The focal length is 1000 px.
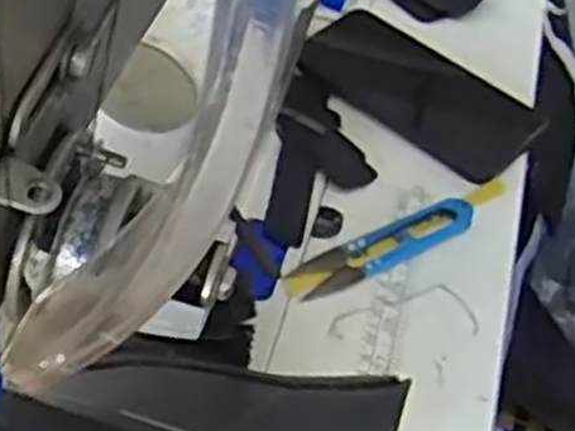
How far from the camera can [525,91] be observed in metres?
0.640

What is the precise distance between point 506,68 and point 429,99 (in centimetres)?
6.3

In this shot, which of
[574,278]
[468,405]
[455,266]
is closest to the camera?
[468,405]

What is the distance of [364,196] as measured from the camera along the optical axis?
0.584 meters

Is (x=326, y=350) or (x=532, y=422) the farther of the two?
(x=532, y=422)

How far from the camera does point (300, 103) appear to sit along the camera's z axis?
627 millimetres

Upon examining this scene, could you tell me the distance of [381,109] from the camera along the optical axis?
633 millimetres

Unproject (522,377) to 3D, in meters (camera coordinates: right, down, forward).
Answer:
(0.213, 0.146, 0.903)

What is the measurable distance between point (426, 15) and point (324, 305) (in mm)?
259

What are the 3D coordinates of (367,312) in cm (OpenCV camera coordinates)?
(4.2, 5.1, 52.7)

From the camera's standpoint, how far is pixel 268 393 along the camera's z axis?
35.5 centimetres

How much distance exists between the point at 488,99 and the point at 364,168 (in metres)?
0.106

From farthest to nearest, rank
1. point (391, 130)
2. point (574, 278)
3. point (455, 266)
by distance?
point (574, 278)
point (391, 130)
point (455, 266)

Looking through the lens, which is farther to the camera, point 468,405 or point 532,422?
point 532,422

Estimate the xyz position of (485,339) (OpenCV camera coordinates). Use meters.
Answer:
(0.104, 0.065, 0.523)

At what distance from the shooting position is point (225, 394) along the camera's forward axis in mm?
348

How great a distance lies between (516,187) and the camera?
595mm

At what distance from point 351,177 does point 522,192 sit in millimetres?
103

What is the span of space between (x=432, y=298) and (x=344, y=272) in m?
0.049

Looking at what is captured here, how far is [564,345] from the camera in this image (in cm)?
86.1

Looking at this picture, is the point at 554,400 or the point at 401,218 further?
the point at 554,400

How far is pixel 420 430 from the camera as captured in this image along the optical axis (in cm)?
47.9

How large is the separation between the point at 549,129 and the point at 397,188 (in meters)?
0.108
